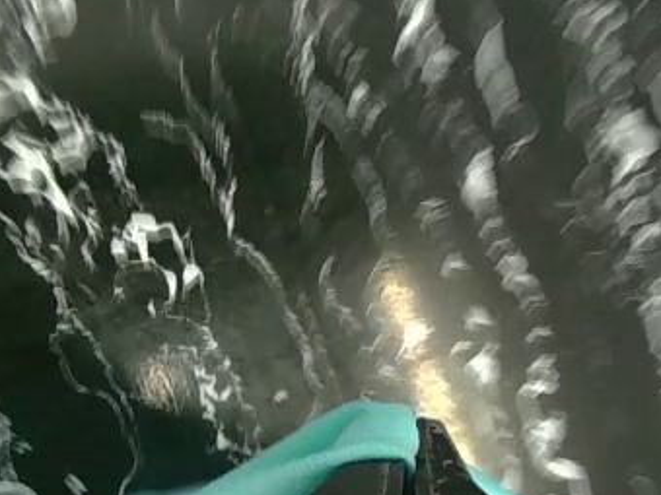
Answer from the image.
**nearer the camera? point 310,150 or point 660,336**
point 310,150

**Tell me how far it is between point 479,142 and point 310,150. [centimetres] A rough figure will do. Digits only.**
11

**How much distance lies between point 22,51 and point 306,398, point to point? [centimetres] A rough figure will do. Digits only.**
20

**Guess how far point 479,142 is from the lens. [centimetres] A rough figure will do. Digits only.**
44

